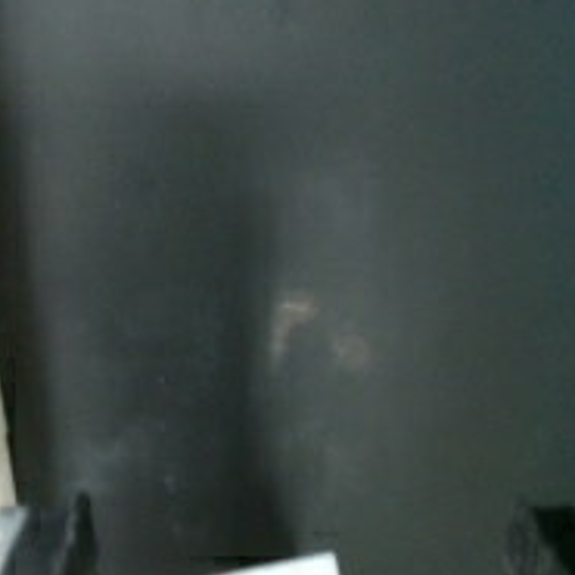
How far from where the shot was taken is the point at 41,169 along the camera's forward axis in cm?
14.5

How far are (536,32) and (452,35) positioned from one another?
0.093ft

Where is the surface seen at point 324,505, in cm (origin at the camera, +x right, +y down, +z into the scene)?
(1.6, 5.2, 20.8)

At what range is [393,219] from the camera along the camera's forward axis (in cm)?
17.1

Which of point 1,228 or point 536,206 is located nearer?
point 1,228

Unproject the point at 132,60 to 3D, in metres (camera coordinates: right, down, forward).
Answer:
(-0.045, -0.037, 0.140)

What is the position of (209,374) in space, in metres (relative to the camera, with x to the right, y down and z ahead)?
(-0.028, 0.018, 0.178)

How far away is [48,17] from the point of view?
5.23 inches

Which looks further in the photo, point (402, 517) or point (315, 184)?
point (402, 517)

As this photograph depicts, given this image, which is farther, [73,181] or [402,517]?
[402,517]

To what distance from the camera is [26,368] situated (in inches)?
6.46

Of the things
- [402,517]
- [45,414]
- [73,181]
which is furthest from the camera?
[402,517]

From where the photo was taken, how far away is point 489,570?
240 mm

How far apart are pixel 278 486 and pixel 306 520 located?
0.018 m

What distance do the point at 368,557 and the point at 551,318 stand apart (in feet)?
0.310

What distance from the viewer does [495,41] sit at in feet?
0.519

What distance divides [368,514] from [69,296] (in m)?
0.131

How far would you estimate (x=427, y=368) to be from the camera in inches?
7.66

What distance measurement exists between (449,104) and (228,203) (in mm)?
74

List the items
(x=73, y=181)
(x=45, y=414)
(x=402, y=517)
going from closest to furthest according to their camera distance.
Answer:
(x=73, y=181) < (x=45, y=414) < (x=402, y=517)

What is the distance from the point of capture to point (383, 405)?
197 millimetres

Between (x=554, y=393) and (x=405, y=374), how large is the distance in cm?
6.8

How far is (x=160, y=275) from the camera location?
0.532 feet
